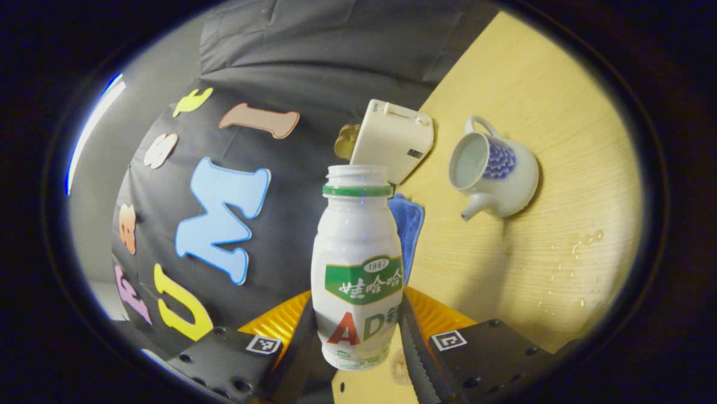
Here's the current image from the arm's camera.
Q: Which of point (404, 201) or point (314, 318) is the shorter distance from the camera?
A: Point (314, 318)
Q: Which of point (289, 77) or point (484, 278) is the shorter distance from the camera?
A: Point (484, 278)
Q: Which of point (450, 90) or point (277, 142) is the shorter distance from the camera?
A: Point (450, 90)
